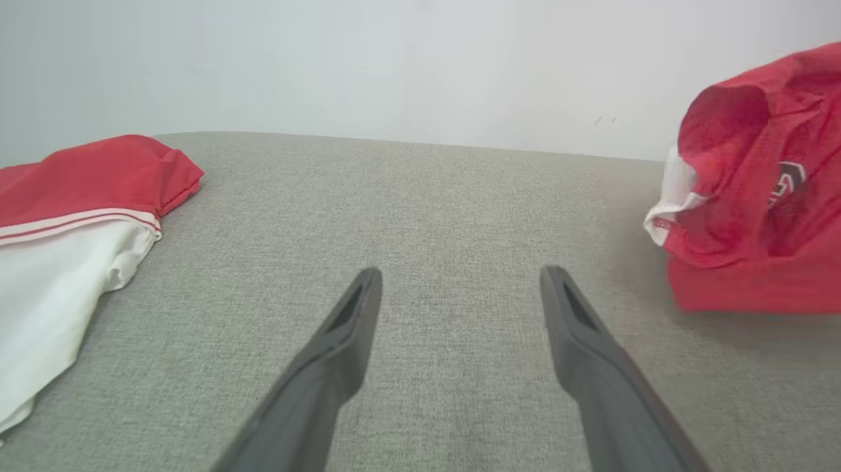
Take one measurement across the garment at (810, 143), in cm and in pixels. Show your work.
Actual size ≈ 13.1 cm
Opposite edges: (810, 50), (810, 311)
Size in pixels = 311 − 50 = 261 px
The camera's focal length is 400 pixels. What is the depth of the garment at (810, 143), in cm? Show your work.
Distance = focal length × actual size / size in pixels = 400 × 13.1 / 261 = 20.1 cm
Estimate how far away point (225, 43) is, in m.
0.538
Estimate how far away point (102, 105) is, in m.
0.574
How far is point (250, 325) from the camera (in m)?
0.208
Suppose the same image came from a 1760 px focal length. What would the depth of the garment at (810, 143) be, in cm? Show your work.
Distance = focal length × actual size / size in pixels = 1760 × 13.1 / 261 = 88.3 cm
